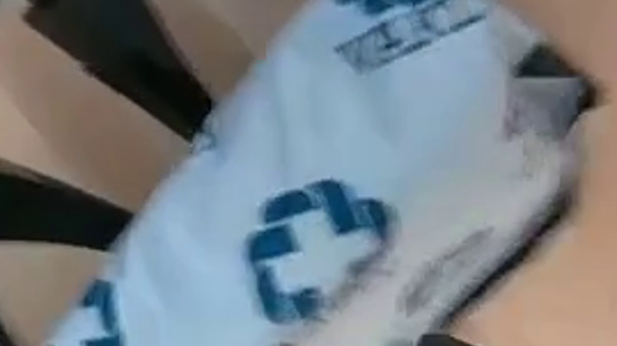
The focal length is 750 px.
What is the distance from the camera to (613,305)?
0.653ft

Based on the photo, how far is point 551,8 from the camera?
205mm

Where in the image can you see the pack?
(271, 299)

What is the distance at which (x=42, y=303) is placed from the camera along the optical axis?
0.255 m

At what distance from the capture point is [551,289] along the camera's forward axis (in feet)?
0.668

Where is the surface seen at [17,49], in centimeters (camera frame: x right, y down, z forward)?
(-10.4, -4.5, 25.8)

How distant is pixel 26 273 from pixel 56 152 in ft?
0.152

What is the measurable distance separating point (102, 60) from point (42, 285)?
0.113 m

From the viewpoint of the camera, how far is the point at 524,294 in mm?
205

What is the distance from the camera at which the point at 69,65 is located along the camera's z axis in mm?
251

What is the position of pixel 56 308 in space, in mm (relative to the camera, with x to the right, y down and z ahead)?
(-89, 48, 253)

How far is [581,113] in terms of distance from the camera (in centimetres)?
20.1

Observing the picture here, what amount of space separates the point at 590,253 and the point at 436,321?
0.042m

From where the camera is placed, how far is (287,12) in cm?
22.6

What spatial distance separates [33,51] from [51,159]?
0.127 feet
